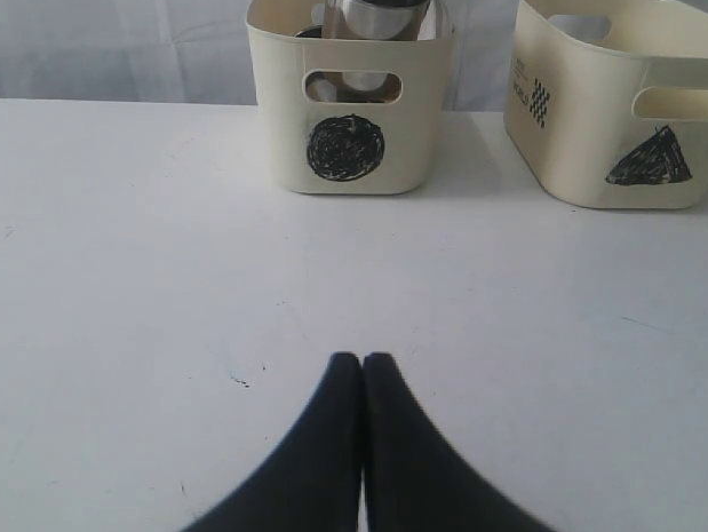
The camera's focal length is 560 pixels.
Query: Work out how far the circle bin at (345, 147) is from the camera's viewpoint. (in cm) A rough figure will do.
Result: I'd say 48 centimeters.
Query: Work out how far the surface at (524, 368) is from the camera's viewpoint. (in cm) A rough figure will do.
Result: I'd say 35 centimeters.
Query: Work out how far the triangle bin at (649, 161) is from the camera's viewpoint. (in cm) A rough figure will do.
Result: I'd say 48 centimeters.
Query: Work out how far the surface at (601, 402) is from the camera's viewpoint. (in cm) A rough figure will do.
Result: I'd say 34 centimeters.
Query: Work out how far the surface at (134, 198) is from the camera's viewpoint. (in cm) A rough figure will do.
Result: I'd say 50 centimeters.
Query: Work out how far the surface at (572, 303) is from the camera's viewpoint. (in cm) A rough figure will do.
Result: I'd say 41 centimeters.
